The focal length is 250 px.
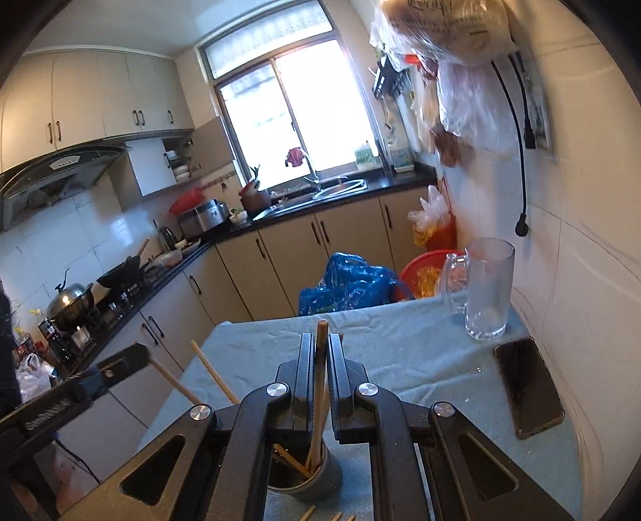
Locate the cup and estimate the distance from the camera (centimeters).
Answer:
[307,485], 16.1 centimeters

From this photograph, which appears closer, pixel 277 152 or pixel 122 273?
pixel 122 273

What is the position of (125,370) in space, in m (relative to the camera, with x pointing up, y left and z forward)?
(-0.063, 0.129, 0.120)

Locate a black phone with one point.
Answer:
[529,399]

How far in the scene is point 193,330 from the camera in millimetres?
1247

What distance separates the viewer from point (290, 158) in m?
1.526

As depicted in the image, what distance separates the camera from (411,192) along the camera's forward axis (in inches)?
46.81

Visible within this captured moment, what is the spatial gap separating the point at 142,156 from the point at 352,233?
59.42 inches

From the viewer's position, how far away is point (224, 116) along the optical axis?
1.678 m

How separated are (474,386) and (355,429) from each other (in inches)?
12.30

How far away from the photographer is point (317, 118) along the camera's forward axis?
1626 mm

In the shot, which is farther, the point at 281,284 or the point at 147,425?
the point at 281,284

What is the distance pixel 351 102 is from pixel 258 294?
1616mm

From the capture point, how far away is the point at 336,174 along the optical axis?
1788 millimetres

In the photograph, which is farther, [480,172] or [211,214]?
[211,214]

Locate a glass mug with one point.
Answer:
(487,289)

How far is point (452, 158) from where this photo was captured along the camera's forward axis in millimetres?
723

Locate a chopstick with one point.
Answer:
[319,385]

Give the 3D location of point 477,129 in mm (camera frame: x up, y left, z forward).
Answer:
(314, -344, 369)

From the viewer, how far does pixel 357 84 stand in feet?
4.624

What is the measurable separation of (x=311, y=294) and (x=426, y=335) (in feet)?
1.622
